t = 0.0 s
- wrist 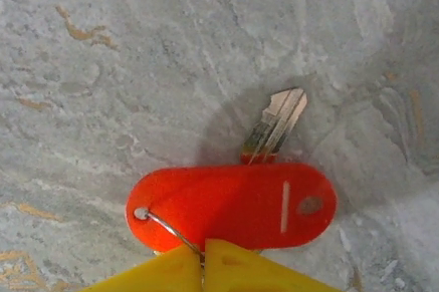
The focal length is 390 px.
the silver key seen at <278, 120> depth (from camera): 3.6 in
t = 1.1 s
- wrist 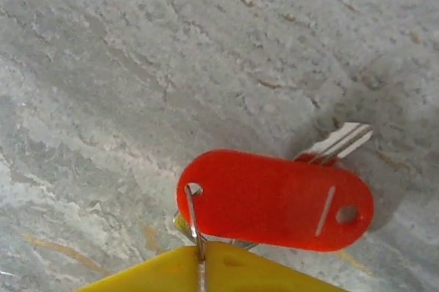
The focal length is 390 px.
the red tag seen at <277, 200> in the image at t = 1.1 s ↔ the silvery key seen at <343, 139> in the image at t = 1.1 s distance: 0.9 in
